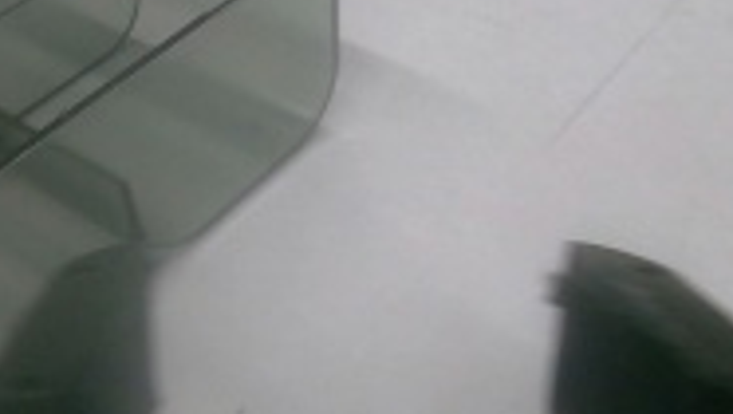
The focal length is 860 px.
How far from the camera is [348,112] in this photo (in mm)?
194

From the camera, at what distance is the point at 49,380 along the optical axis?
0.227 feet

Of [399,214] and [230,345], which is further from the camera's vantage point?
[399,214]

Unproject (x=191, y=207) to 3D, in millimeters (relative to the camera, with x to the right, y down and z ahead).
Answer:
(-34, 0, 162)

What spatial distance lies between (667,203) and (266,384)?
87mm

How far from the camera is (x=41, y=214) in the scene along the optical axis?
129mm

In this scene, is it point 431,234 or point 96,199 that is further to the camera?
point 431,234

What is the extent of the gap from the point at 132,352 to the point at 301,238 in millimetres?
83

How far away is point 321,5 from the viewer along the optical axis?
169 millimetres

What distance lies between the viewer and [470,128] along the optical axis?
19.0 centimetres

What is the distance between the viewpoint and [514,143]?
18.7 centimetres

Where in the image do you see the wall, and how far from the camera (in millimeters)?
[210, 84], 150 millimeters

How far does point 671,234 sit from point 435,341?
52mm

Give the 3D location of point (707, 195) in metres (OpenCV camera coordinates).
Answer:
(0.067, -0.002, 0.176)

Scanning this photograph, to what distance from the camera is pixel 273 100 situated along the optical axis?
6.68 inches

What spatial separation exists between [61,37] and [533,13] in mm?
117

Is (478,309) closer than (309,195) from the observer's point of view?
Yes

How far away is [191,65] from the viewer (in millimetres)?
144
